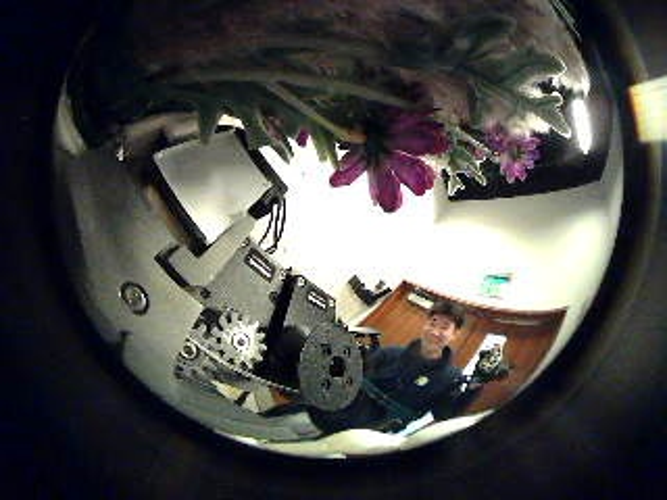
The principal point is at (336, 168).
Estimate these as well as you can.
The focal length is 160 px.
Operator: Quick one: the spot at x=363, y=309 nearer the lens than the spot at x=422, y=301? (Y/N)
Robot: N
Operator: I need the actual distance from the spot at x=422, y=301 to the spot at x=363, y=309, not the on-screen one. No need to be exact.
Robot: ~0.56 m
